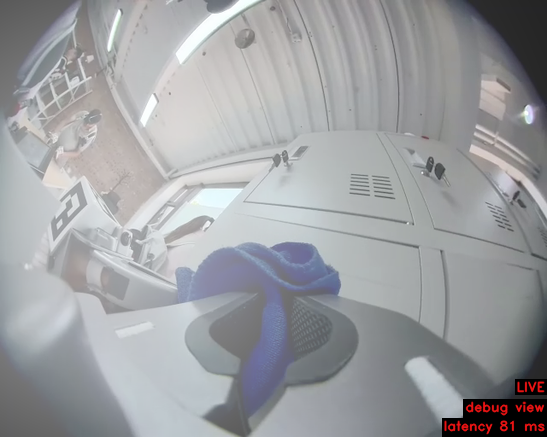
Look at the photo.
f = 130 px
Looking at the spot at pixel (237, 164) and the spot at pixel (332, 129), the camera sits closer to the spot at pixel (332, 129).
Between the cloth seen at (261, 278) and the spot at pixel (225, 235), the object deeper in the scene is the spot at pixel (225, 235).
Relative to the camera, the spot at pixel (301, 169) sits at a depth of 0.257 metres.
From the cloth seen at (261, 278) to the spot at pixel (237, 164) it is 2.064 metres.
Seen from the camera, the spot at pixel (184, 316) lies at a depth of 0.045 metres.
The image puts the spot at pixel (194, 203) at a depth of 2.294 metres.
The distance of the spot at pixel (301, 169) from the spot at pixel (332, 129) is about 1.422 metres.
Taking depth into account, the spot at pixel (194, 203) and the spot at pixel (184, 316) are 2.729 metres apart.
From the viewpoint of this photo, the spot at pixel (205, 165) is 2.309 metres away.
